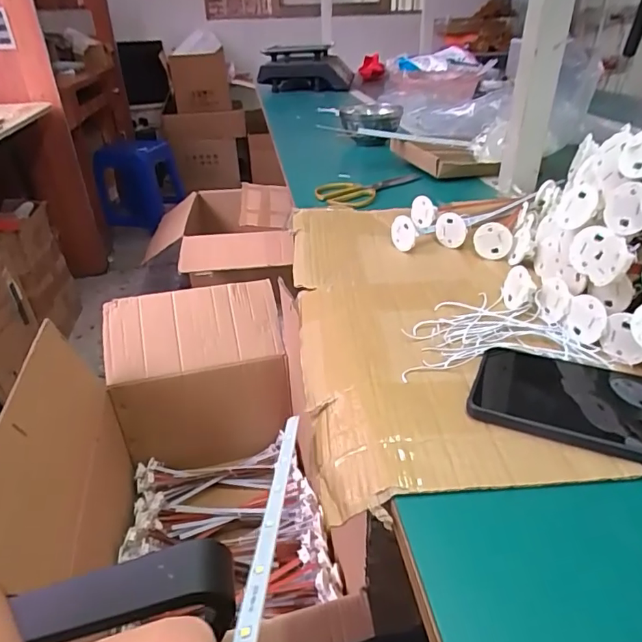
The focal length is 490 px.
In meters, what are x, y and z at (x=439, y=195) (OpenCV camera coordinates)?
(0.189, -0.200, 0.777)

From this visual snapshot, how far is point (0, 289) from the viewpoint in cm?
144.5

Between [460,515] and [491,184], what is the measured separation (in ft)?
2.049

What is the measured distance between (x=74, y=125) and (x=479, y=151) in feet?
7.005

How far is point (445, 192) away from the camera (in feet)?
2.564

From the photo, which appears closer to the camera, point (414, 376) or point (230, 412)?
point (414, 376)

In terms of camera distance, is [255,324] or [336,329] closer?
[336,329]

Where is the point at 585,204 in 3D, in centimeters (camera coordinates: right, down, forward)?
(22.4, -9.8, 41.3)

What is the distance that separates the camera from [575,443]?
305 millimetres

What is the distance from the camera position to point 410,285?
490 millimetres

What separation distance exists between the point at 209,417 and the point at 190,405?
55mm

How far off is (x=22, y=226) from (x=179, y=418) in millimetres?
1034

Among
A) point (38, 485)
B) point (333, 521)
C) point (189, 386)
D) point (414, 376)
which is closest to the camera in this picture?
point (333, 521)

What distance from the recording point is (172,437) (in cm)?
118.1

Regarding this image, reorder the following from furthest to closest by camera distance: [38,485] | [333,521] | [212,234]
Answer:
[212,234] → [38,485] → [333,521]

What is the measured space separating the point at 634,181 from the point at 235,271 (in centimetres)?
145.7

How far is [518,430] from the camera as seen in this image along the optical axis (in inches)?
12.50

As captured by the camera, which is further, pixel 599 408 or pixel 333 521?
pixel 599 408

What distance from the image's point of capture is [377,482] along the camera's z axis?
0.298 metres

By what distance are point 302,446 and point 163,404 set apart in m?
0.341

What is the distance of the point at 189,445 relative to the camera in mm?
1193

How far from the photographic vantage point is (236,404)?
3.861ft

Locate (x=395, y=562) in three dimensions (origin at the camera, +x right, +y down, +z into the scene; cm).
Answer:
(15.3, 49.7, 100.6)
